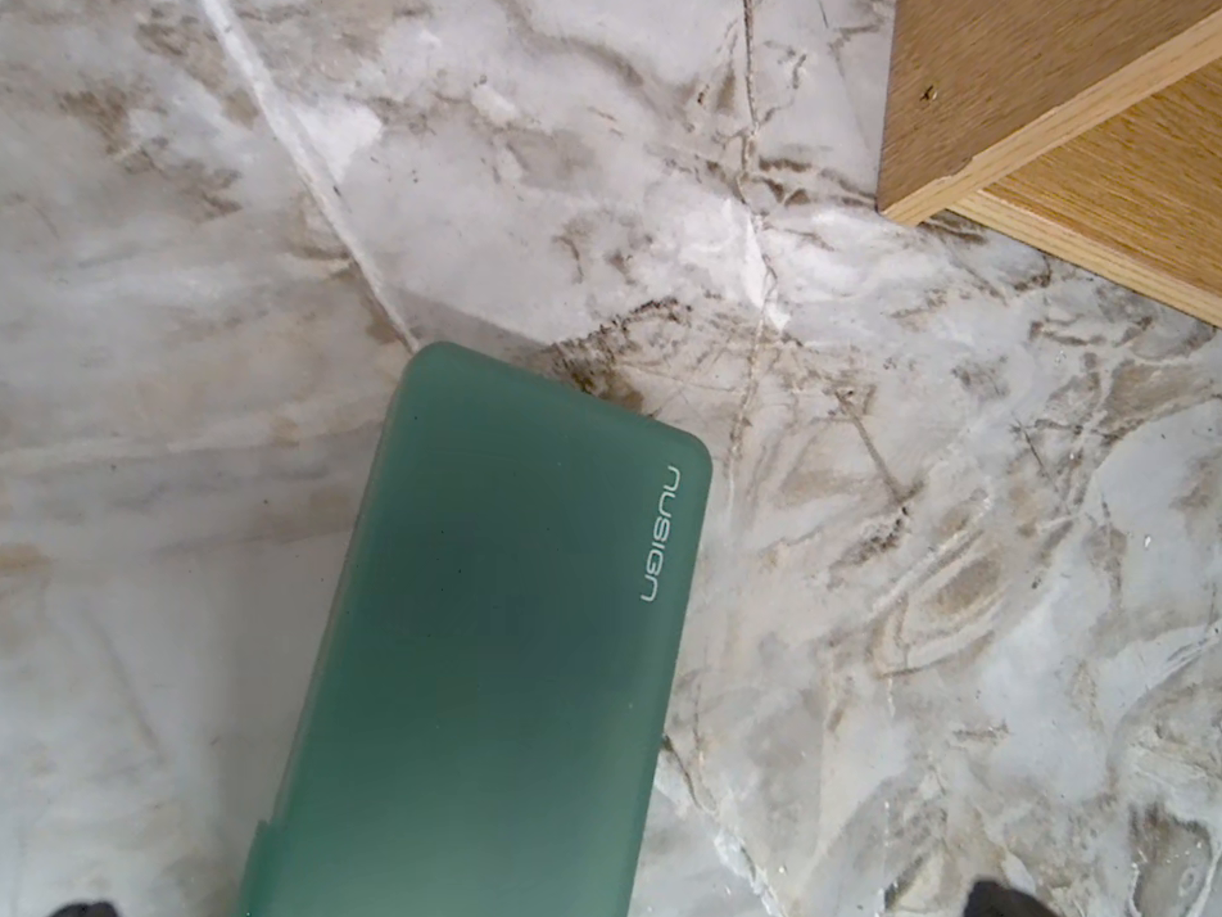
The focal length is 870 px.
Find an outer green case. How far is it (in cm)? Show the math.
Position in the image: (444, 850)
Opposite edges: (290, 762), (639, 843)
Apparent span = √((639 − 290)² + (843 − 762)²) = 358 px
Real span ≈ 6.7 cm
Depth = focal length × real span / apparent span = 870 × 6.7 / 358 = 16.3 cm
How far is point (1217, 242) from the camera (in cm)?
25.7
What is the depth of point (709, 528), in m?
0.210
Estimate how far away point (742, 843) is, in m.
0.202
